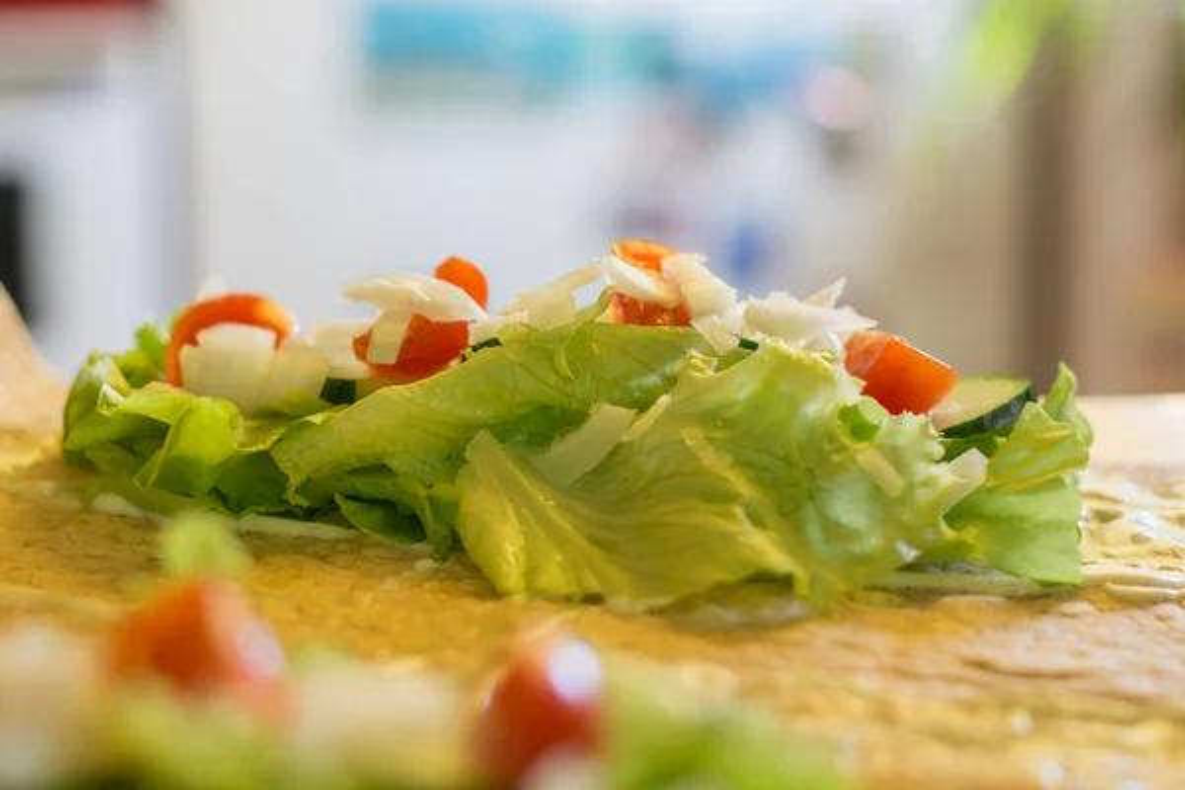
The estimated length of the white onion piece seen at (x=415, y=297) is 2.7 cm.
The longest side of the shredded lettuce seen at (x=609, y=469) is approximately 17.8 cm.
Along the camera's viewing axis, the cucumber slice seen at (x=982, y=405) is 43.0 cm out.
The shredded lettuce seen at (x=609, y=469) appears at a camera distance of 39.7 cm.
In this image, the depth of the lettuce leaf seen at (x=717, y=492) is roughly 38.1 cm.
